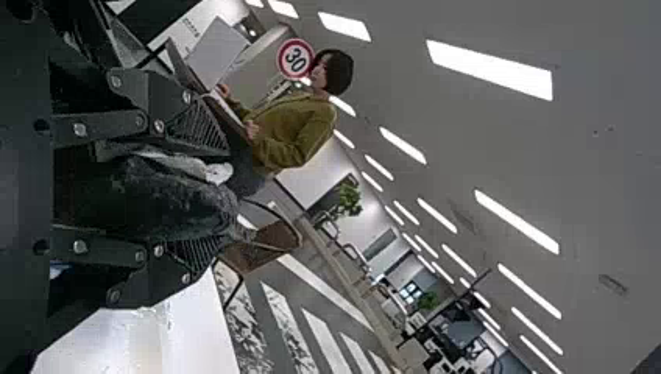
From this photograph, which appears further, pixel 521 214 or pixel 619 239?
pixel 521 214

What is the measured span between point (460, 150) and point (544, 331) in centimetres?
461.8

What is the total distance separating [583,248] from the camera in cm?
351.0

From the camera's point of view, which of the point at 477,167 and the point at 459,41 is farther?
the point at 477,167

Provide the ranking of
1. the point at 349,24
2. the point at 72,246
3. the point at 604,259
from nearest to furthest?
the point at 72,246 < the point at 604,259 < the point at 349,24

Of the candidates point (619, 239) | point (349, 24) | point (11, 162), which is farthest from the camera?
point (349, 24)

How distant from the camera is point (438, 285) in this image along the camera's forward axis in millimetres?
8376

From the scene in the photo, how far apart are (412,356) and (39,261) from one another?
7.331 meters

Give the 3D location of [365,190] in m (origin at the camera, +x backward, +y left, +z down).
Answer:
(-8.395, -0.737, 0.135)

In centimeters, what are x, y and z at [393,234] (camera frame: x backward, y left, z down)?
(-884.1, -150.9, 128.2)

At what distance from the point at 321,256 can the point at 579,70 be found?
5248 millimetres

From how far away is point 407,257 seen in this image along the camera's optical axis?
8.835 m

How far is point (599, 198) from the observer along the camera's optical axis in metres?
2.800

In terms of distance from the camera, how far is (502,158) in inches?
144.12

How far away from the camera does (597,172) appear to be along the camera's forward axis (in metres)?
2.628

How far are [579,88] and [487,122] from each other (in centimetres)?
121.2

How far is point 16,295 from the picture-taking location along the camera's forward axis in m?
0.084

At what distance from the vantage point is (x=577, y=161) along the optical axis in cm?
272.9

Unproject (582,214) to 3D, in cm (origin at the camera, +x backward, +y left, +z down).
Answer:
(-314.7, -231.1, 27.1)

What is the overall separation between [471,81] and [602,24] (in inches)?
53.18

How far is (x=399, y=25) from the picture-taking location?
366.3cm

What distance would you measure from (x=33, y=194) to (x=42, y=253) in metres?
0.016

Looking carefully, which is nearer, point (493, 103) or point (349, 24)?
point (493, 103)
